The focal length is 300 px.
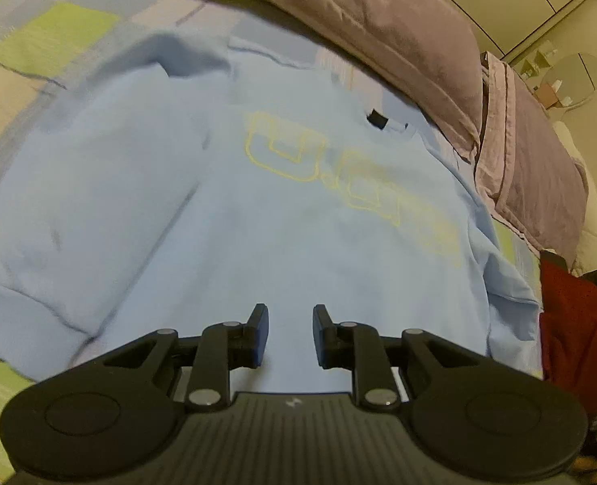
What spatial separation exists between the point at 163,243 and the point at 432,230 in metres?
0.37

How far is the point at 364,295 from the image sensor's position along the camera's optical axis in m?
0.30

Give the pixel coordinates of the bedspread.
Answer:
(53, 33)

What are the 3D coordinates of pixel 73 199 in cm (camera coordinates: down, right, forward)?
(-3.6, -18.7, 19.6)

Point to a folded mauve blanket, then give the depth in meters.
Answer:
[530, 170], 0.620 meters

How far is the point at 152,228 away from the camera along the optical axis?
0.22 metres

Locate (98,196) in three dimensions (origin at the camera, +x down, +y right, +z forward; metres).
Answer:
(-0.039, -0.168, 0.210)

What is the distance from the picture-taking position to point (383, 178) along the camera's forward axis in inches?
16.13

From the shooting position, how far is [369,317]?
294mm

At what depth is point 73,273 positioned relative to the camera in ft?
0.58

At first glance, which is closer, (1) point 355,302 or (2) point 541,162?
(1) point 355,302

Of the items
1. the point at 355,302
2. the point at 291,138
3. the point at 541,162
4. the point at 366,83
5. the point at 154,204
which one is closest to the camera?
the point at 154,204

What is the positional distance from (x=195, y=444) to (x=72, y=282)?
0.641ft

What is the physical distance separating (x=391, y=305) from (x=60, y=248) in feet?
1.06

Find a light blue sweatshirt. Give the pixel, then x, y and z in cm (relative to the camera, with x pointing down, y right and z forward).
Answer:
[283, 223], at (-1.9, -1.4, 28.9)

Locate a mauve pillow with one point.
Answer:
(380, 41)

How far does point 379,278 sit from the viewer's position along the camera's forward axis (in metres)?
0.32

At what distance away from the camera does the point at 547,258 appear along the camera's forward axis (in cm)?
65.9

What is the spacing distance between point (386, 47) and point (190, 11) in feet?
1.19

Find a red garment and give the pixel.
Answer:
(574, 336)

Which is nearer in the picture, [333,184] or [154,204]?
[154,204]

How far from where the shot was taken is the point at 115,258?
0.20 meters

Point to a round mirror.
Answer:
[574,81]
